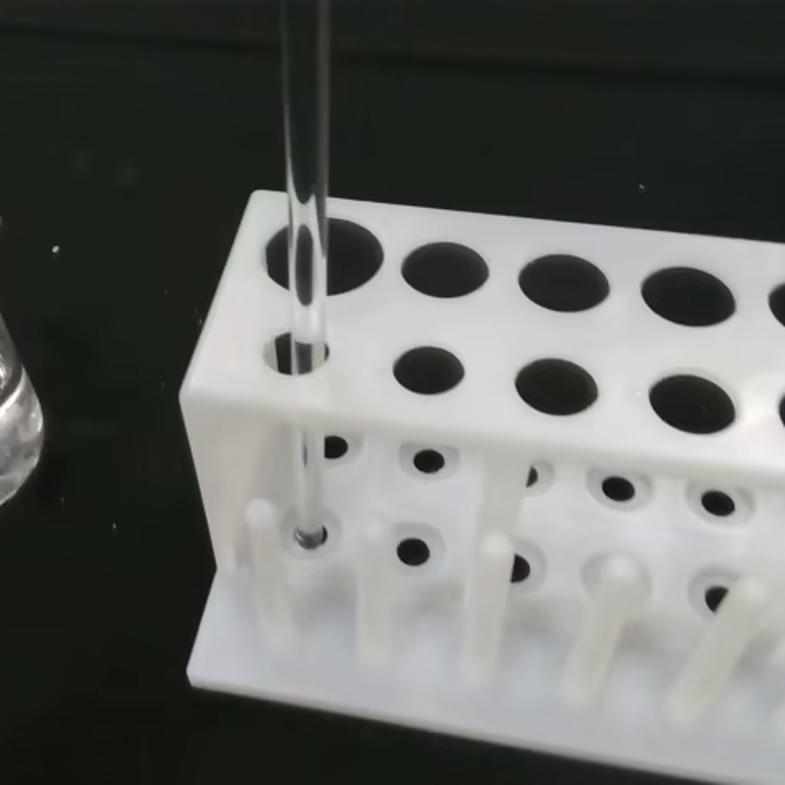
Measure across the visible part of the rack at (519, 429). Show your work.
Actual size ~ 13.3 cm
Edge pixels: (496, 740), (550, 221)
Size in the image = sqrt((550 - 496)**2 + (740 - 221)**2) = 522 px
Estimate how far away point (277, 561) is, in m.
0.237
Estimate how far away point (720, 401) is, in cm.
22.3
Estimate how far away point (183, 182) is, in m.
0.401
